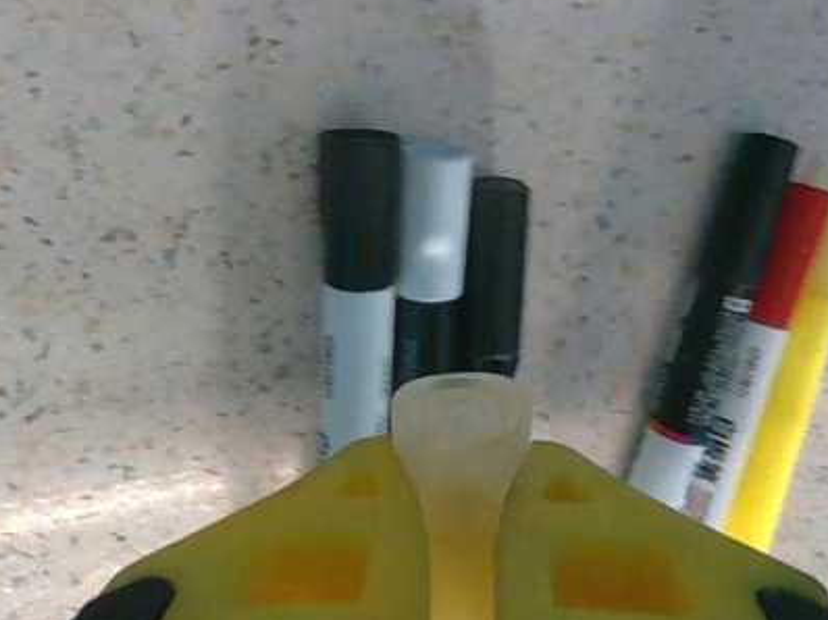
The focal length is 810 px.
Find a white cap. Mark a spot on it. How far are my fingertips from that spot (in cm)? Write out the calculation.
Where the fingertips would meet: pixel (460, 496), depth ≈ 9.3 cm
White cap: pixel (437, 169), depth ≈ 16.4 cm
Forward = object depth - fingertip depth = 16.4 - 9.3 = 7.1 cm
Right of the fingertips ≈ -0.4 cm
Down from the fingertips ≈ -4.0 cm
Straight-line distance = √(forward² + right² + down²) = √(7.1² + (-0.4)² + (-4.0)²) = 8.2 cm
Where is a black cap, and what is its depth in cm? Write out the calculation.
Pixel: (358, 159)
Opposite edges: (359, 130), (359, 292)
Span in pixels = 292 - 130 = 162 px
Real span ≈ 3.2 cm
Depth = focal length · real span / span in pixels = 810 · 3.2 / 162 = 16.0 cm
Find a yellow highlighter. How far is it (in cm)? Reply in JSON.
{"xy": [756, 510], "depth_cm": 23.0}
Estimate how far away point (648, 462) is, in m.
0.213
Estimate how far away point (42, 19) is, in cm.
14.1
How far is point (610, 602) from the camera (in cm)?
7.1
